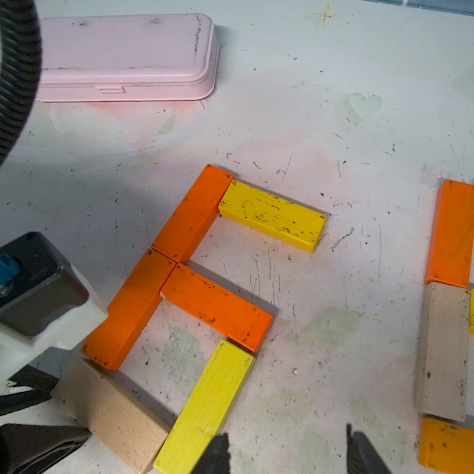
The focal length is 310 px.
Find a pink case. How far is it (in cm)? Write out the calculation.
Pixel: (123, 59)
Edges: (126, 16), (128, 101)
Span in pixels = √((128 − 126)² + (101 − 16)²) = 85 px
Real span ≈ 8.9 cm
Depth = focal length × real span / span in pixels = 310 × 8.9 / 85 = 32.5 cm
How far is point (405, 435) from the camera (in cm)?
21.6
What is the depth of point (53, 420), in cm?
23.3
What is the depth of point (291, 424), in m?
0.22
